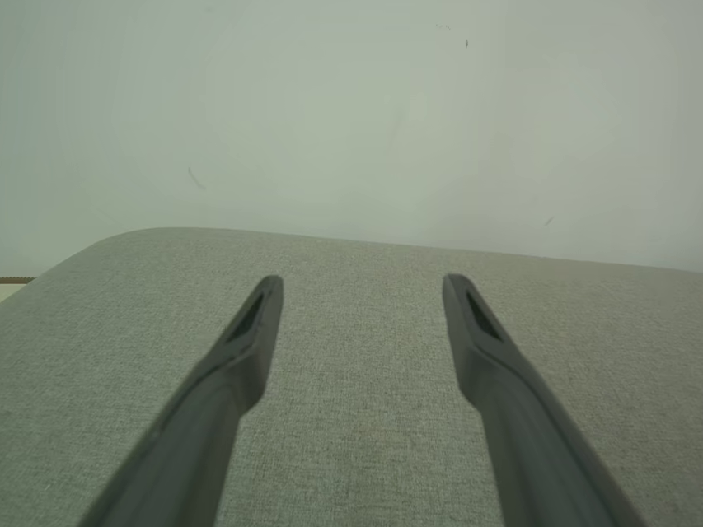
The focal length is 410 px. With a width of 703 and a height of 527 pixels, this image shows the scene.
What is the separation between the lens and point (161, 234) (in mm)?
477

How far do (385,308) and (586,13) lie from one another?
48.1 centimetres

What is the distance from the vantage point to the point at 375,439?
0.728ft

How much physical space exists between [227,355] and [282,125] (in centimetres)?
54.2

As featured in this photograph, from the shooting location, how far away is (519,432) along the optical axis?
6.6cm

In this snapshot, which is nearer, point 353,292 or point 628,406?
point 628,406

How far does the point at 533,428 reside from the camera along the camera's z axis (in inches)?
2.56

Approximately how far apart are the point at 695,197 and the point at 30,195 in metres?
1.041

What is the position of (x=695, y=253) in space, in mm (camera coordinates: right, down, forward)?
(549, -16, 619)

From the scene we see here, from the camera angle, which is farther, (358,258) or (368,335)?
(358,258)

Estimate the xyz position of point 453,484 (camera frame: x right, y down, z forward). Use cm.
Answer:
(5.1, 11.1, 20.3)

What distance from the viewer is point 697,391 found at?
26.5 centimetres

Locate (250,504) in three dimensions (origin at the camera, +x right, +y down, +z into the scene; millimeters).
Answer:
(-48, 114, 192)

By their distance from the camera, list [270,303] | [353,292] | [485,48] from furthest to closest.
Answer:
[485,48]
[353,292]
[270,303]

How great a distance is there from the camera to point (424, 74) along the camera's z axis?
1.746ft

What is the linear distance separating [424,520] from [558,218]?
53.9cm

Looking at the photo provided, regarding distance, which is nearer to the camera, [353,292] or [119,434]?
[119,434]

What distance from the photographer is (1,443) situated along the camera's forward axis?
21.2 cm

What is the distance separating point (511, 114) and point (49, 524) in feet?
1.999

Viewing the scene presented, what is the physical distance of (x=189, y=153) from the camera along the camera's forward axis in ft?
1.945

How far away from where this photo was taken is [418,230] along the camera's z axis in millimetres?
625

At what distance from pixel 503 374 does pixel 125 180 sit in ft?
2.215

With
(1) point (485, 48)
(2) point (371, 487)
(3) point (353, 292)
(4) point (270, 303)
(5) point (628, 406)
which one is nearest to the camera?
(4) point (270, 303)
